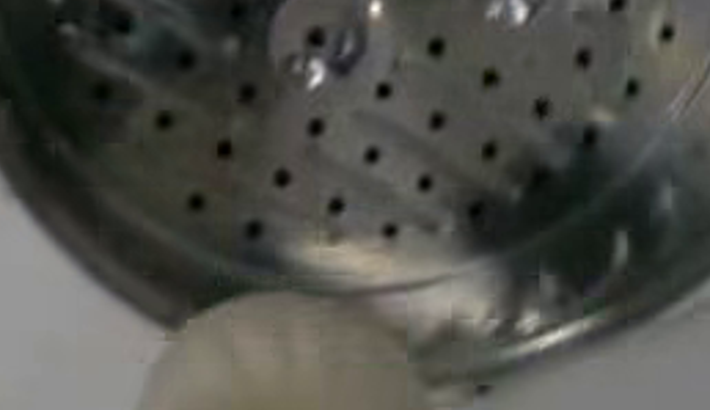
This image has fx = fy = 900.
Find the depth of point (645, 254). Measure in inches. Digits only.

12.7

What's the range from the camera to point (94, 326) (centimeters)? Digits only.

48.8

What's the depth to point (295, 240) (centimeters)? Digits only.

34.4

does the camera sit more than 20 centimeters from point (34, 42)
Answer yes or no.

yes

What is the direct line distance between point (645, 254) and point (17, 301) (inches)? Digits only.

12.7

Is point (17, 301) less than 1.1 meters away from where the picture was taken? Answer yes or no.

yes

